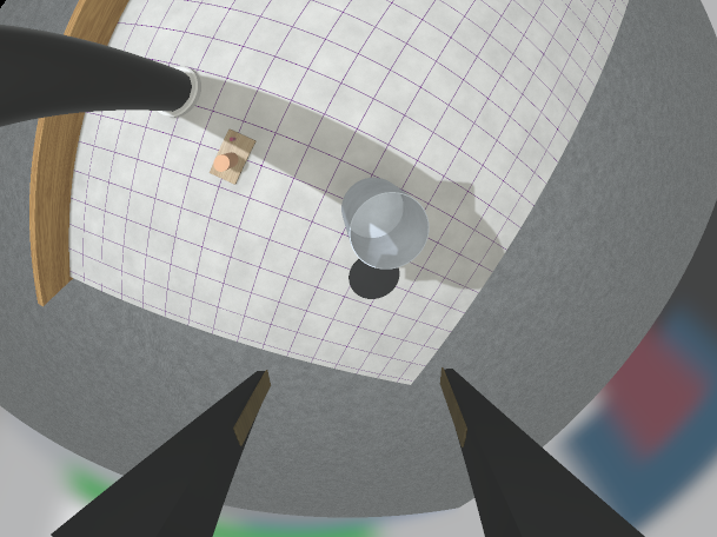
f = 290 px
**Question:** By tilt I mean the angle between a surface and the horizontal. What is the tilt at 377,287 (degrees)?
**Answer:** 0

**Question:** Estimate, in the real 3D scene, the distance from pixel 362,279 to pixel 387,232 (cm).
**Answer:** 10.6

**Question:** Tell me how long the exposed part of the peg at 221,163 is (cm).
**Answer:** 5.3

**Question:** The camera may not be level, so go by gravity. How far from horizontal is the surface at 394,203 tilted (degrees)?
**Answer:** 1

